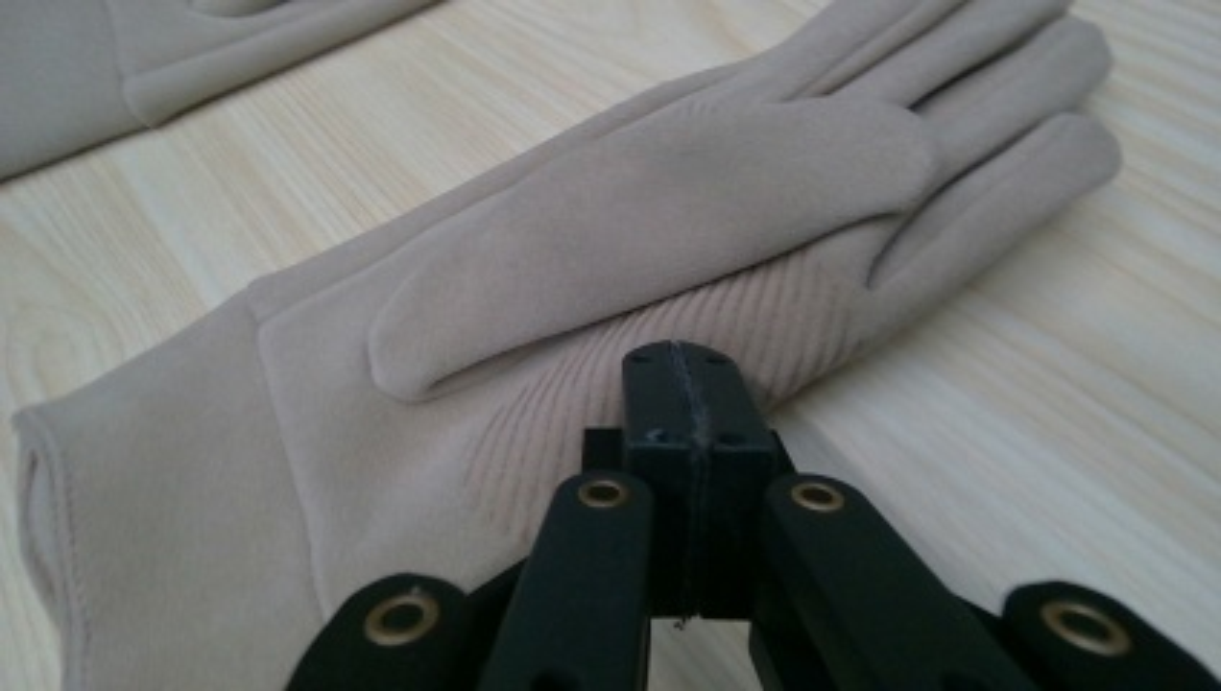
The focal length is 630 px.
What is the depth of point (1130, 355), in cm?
11.5
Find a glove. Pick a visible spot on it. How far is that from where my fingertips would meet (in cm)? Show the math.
Where the fingertips would meet: at (659, 381), depth ≈ 11.2 cm
Glove: at (298, 479), depth ≈ 10.4 cm
Ahead = object depth − fingertip depth = 10.4 − 11.2 = -0.8 cm
Right of the fingertips ≈ -6.1 cm
Down from the fingertips ≈ 1.6 cm
Total distance = √(ahead² + right² + down²) = √((-0.8)² + (-6.1)² + 1.6²) = 6.4 cm
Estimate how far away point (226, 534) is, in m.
0.100
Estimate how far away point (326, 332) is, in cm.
12.4
